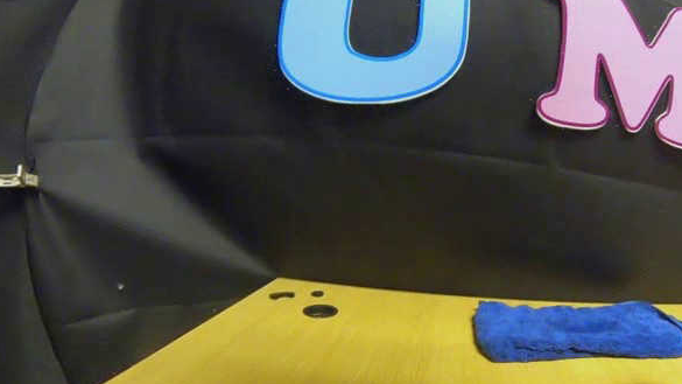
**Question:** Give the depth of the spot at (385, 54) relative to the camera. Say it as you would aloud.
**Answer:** fifty-two centimetres

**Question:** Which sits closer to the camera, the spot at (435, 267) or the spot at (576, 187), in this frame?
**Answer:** the spot at (576, 187)

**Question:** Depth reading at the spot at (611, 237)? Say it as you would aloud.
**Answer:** forty-eight centimetres

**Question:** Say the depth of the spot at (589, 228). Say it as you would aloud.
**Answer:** forty-nine centimetres

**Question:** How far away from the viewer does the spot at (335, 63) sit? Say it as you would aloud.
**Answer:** fifty-four centimetres

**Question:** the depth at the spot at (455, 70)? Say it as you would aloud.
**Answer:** fifty centimetres

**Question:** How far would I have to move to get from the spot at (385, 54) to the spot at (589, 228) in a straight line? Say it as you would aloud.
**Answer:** forty-four centimetres

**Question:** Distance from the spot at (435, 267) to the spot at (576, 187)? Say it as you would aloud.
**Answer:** twenty-seven centimetres

